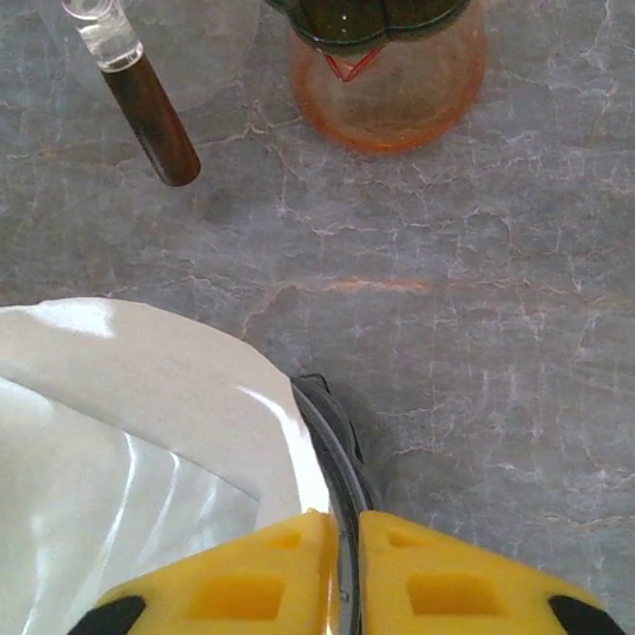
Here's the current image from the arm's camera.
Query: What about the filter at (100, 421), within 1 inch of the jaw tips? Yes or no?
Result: no
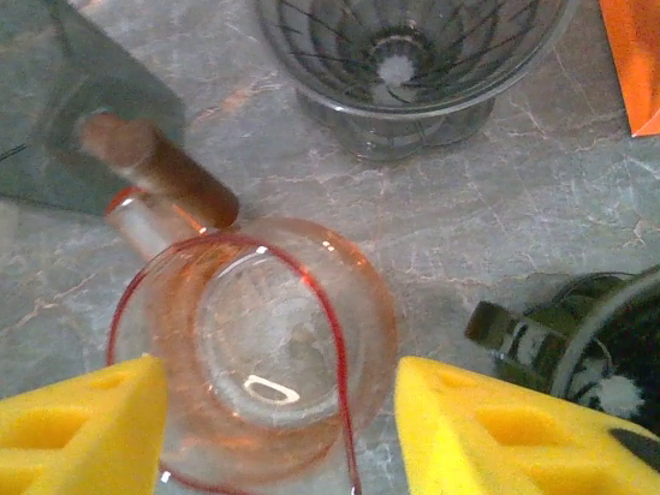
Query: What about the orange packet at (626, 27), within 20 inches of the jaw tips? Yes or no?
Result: yes
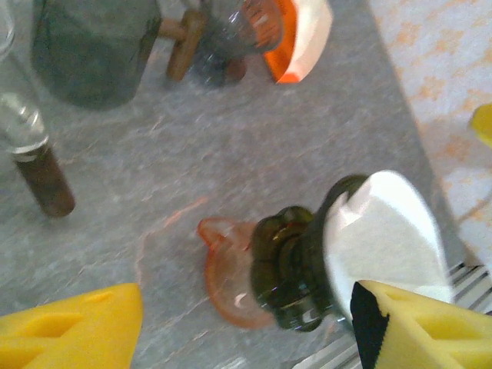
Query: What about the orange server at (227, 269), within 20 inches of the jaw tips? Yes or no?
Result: yes
